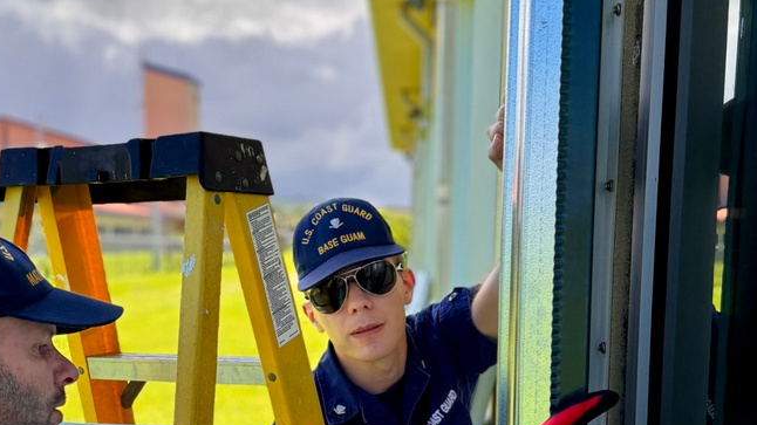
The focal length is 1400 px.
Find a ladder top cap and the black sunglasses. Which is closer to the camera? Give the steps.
Ladder top cap: pixel (141, 165), depth ≈ 156.7 cm
Black sunglasses: pixel (365, 278), depth ≈ 203.1 cm
Compare the depths: 156.7 < 203.1
Closer to the camera: ladder top cap
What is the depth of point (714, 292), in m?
1.409
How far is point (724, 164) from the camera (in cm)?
138.6
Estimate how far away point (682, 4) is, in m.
1.415
